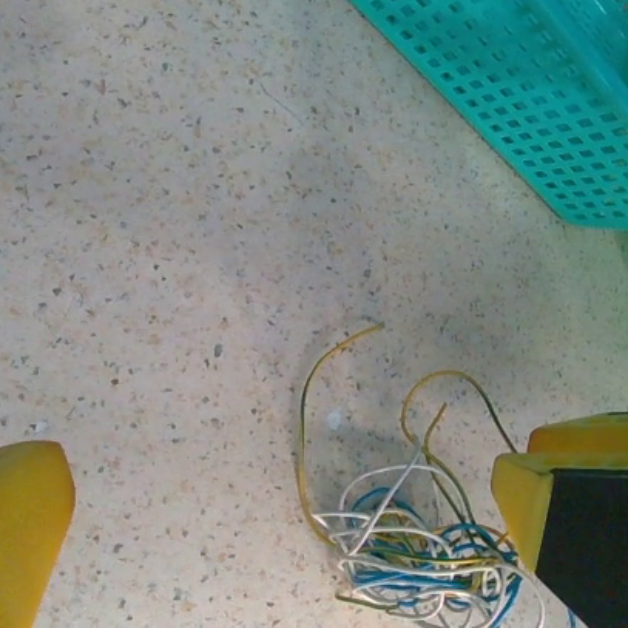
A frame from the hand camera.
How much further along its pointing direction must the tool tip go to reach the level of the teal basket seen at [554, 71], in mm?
217
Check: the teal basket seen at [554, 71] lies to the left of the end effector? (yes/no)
no
